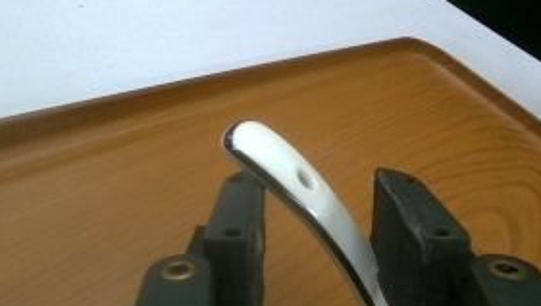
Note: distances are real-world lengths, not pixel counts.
Q1. How far is it from the spot at pixel x=95, y=160 over to the spot at pixel x=276, y=89? Tell me briefly.
A1. Around 4.4 in.

Q2. How much distance lies between the spot at pixel x=513, y=210 and the spot at pixel x=56, y=197, point to point? Tell me briefly.
A2. Approximately 9.0 in.

Q3. How much distance separates the camera from the spot at pixel x=276, y=89? Answer in a sentence.
A3. It's about 9.3 in away.

Q4. depth check: the spot at pixel x=283, y=74 beyond the spot at pixel x=56, y=197? (yes/no)
A4. yes

Q5. Determine the distance from the spot at pixel x=210, y=235 to the spot at pixel x=283, y=74. Tell me briefly.
A5. Around 7.2 in.

Q6. distance camera the spot at pixel x=251, y=216
Tell me briefly.
A6. Looks like 3.1 in.

